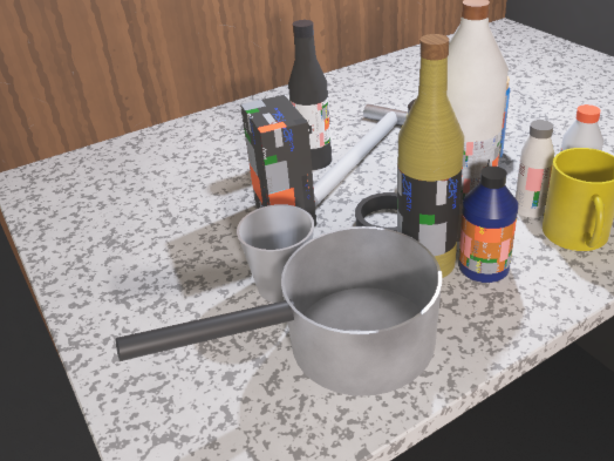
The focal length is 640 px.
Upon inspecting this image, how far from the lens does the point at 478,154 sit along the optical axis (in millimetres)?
782

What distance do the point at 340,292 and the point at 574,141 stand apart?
377 millimetres

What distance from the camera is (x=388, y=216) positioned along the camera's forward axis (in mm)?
924

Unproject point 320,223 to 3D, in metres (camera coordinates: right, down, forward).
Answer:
(0.020, -0.010, 0.923)

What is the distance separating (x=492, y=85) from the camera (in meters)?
0.73

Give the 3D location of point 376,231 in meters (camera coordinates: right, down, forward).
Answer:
(0.082, 0.001, 0.748)

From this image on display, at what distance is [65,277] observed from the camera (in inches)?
34.34

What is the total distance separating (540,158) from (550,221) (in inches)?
3.29

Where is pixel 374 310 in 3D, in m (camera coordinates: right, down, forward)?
(0.081, 0.095, 0.770)

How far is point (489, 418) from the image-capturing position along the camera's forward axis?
1587 millimetres

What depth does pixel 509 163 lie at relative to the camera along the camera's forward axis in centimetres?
101.1

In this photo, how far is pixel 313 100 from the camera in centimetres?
96.5

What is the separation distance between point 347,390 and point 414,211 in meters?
0.22

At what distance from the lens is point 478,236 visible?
759 millimetres

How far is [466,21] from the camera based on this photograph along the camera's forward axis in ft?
2.35
